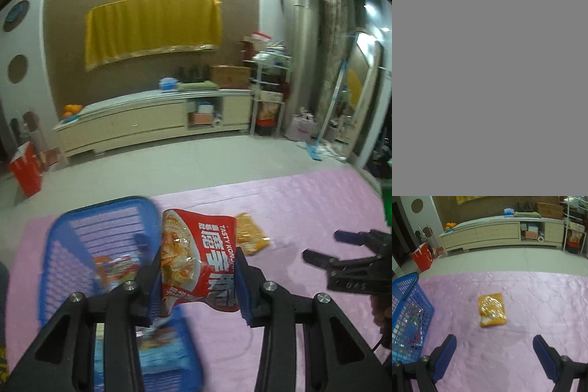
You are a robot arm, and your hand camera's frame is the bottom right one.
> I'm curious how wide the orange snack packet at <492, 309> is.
Around 6.0 centimeters.
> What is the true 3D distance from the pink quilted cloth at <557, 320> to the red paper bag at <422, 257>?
Around 168.5 centimeters.
